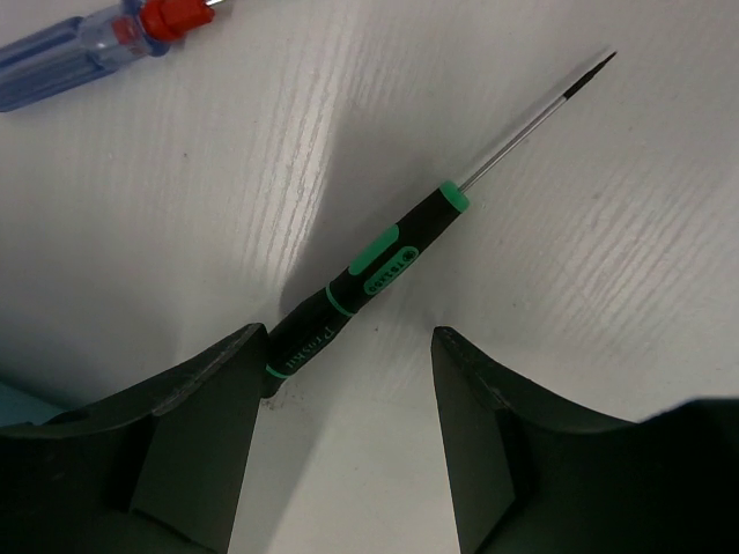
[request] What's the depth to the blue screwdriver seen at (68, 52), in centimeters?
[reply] approximately 12.2 centimeters
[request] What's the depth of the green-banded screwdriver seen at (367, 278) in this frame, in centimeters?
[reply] approximately 13.3 centimeters
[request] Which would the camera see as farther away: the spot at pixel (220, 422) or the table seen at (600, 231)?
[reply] the table seen at (600, 231)
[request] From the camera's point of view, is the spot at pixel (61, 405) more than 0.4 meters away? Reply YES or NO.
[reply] NO
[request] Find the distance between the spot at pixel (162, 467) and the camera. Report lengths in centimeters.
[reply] approximately 7.5 centimeters
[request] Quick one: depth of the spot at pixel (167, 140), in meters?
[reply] approximately 0.138 meters
